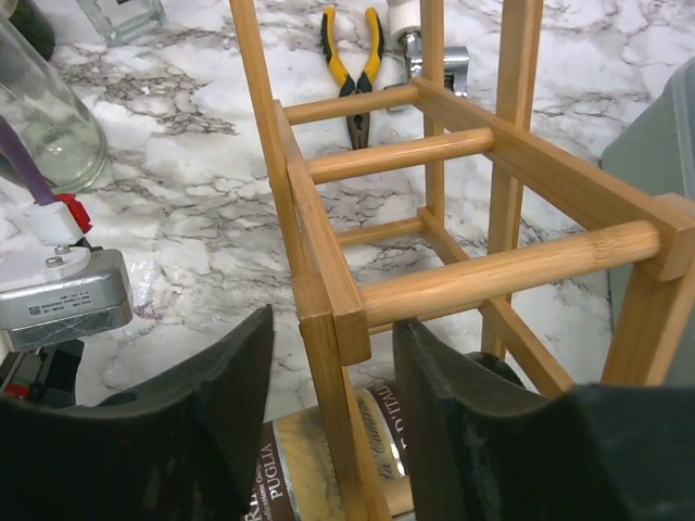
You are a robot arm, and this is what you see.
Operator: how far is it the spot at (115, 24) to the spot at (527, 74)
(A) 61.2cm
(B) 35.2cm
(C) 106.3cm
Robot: B
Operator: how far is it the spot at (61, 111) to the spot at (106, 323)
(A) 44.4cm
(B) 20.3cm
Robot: B
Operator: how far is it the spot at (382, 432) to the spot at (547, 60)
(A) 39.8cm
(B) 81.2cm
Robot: A
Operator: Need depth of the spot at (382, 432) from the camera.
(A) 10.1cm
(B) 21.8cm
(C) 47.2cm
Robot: B
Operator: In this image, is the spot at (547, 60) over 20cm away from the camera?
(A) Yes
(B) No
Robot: A
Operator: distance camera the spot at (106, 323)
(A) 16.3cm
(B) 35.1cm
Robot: A
